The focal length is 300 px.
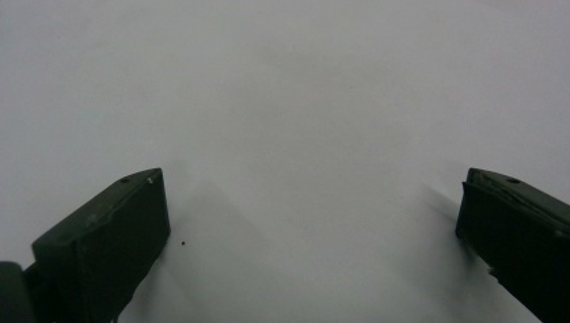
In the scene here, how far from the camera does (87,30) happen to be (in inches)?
5.41

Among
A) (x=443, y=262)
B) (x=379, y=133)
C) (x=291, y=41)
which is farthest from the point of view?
(x=291, y=41)

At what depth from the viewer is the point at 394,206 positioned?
100mm

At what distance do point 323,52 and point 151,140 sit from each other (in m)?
0.081

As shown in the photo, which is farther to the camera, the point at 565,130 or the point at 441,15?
the point at 441,15

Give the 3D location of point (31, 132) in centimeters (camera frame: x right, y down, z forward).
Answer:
(-9.8, -1.1, 11.4)

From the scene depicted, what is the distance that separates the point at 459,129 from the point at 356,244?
2.42 inches

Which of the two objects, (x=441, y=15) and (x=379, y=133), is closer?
(x=379, y=133)

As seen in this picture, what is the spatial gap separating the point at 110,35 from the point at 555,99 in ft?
0.635

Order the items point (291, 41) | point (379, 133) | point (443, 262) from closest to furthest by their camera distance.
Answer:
point (443, 262), point (379, 133), point (291, 41)

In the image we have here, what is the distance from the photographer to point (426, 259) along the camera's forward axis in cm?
9.2

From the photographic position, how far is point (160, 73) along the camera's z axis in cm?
12.5

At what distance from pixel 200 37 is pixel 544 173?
14.8 cm

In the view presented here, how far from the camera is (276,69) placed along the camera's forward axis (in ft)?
0.413

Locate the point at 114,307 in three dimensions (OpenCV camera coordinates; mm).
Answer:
(-36, 31, 62)

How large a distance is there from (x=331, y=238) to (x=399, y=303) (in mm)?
27

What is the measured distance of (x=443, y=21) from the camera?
0.138m

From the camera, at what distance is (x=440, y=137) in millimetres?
111

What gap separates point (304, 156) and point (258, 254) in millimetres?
38

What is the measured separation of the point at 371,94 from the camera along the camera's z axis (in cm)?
12.0

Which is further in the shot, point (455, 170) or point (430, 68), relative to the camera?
point (430, 68)

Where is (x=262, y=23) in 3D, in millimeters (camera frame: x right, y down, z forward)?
(-11, -65, 138)

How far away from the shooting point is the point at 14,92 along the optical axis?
12.2cm
